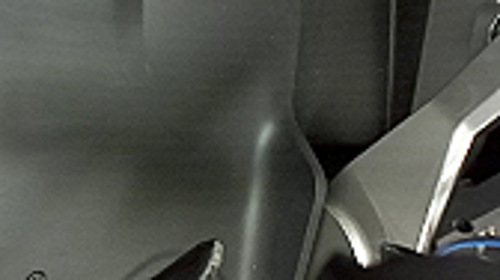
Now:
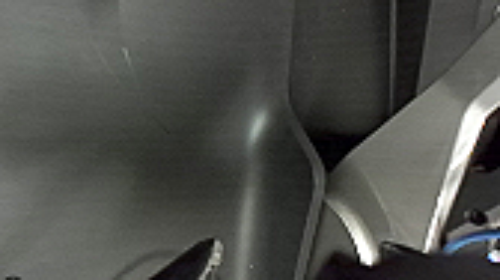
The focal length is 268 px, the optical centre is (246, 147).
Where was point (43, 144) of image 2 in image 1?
[68, 148]
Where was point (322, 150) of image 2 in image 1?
[323, 157]
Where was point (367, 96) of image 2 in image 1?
[366, 107]
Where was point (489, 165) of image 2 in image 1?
[477, 178]
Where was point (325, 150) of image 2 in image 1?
[326, 158]
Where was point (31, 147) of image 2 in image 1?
[57, 151]
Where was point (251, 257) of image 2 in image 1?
[254, 258]
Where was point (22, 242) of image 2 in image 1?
[45, 238]
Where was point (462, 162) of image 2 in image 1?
[451, 176]
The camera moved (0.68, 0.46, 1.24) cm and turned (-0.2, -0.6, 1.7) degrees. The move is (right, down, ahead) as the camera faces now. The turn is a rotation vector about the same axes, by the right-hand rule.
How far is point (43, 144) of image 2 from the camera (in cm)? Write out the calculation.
Match in image 1: (68, 148)
Lens distortion: small
Corrected for the turn = (68, 148) rotated by (0.2, 0.6, -1.7) degrees = (72, 152)
Shift in x = 72 - 43 = 29 px
Pixels from centre = 72 - 246 = -174 px
Depth = (focal length * move right - pixels from centre * move ahead) / shift = (268 * 0.68 - (-174) * 1.24) / 29 = (182.24 - (-215.76)) / 29 = 398 / 29 = 13.7 cm
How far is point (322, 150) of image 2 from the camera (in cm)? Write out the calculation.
Match in image 1: (323, 157)
Lens distortion: small
Corrected for the turn = (323, 157) rotated by (0.2, 0.6, -1.7) degrees = (326, 154)
Shift in x = 326 - 322 = 4 px, too small to triangulate
Estimated depth ≈ 28.3 cm
